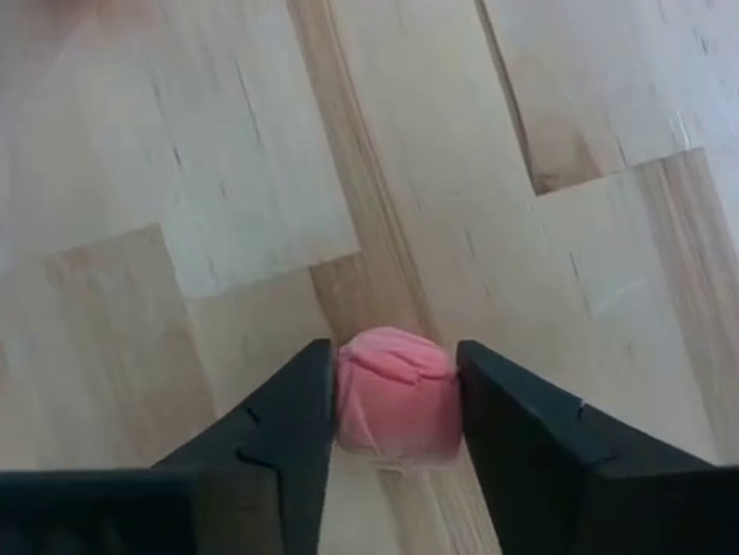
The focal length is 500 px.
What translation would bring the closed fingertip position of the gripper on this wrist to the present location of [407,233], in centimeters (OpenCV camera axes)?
(0.0, -2.9, 1.0)

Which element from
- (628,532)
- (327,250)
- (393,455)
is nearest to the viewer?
(628,532)

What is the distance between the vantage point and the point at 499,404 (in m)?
0.083

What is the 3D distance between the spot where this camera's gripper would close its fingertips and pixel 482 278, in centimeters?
2.8

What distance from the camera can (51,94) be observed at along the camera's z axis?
0.116 metres

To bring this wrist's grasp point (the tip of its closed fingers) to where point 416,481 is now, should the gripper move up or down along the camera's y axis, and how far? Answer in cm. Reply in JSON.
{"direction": "down", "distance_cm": 3.0}

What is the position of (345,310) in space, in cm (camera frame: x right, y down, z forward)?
(-0.6, 0.8, 11.9)

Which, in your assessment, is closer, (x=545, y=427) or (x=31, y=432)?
(x=545, y=427)

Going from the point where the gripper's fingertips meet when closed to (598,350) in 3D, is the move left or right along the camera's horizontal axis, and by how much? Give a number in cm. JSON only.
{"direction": "right", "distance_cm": 4.7}

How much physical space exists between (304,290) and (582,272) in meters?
0.067

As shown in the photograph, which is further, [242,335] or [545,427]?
[242,335]

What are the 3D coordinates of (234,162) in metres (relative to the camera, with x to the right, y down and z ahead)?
(-0.032, -0.027, 0.118)

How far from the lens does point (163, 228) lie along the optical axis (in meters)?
0.117

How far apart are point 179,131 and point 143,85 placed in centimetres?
1.4

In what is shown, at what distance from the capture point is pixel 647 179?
4.82 inches

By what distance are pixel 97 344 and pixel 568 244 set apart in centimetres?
11.4

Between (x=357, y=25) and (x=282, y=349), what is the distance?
0.079m

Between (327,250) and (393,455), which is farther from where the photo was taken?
(327,250)

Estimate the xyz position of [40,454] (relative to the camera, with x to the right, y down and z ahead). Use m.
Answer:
(-0.077, 0.041, 0.116)

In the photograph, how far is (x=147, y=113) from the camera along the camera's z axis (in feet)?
0.384

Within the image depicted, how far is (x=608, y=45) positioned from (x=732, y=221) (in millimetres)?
52

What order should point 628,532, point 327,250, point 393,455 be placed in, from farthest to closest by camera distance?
point 327,250 → point 393,455 → point 628,532

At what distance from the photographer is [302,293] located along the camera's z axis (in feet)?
0.389

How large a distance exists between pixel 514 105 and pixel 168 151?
8.3 centimetres

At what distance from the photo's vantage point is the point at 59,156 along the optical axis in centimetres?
11.6

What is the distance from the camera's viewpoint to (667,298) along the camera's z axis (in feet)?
0.402

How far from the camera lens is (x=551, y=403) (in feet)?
0.249
